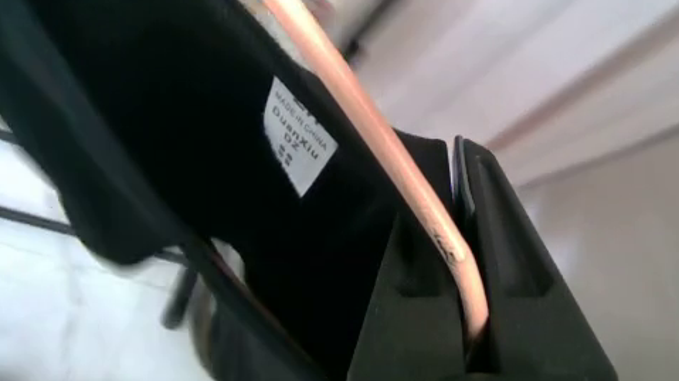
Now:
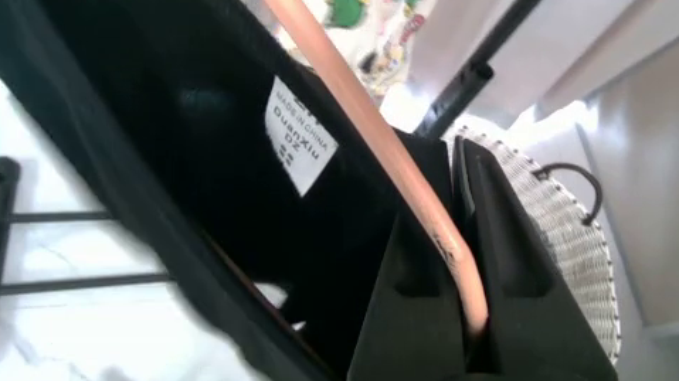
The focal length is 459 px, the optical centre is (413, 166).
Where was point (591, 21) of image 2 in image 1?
[514, 104]
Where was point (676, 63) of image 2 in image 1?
[589, 183]
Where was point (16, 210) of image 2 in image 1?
out of view
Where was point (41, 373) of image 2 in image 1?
out of view
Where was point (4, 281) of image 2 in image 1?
out of view
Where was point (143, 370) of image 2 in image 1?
out of view
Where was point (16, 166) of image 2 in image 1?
out of view
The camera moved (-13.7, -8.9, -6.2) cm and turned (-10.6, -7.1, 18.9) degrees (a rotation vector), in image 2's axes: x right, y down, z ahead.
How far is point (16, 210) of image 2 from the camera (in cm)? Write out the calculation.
In image 1: out of view, so can't triangulate
Depth by eye ≈ 91.9 cm
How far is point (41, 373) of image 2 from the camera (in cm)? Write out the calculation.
In image 1: out of view, so can't triangulate
Depth by eye ≈ 84.5 cm
